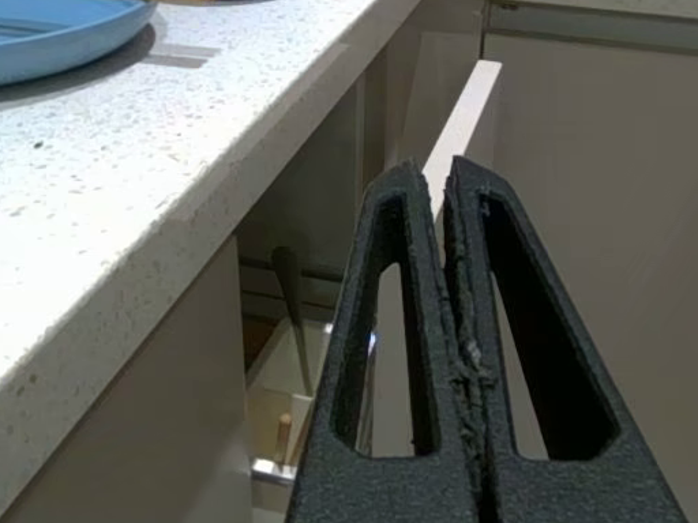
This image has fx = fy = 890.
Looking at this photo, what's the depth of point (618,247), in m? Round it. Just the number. 0.81
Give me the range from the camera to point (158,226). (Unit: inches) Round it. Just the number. 13
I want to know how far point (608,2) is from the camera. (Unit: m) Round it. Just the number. 0.68
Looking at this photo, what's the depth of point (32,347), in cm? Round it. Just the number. 26
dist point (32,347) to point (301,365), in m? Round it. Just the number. 0.49
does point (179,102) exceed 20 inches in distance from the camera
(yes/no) no
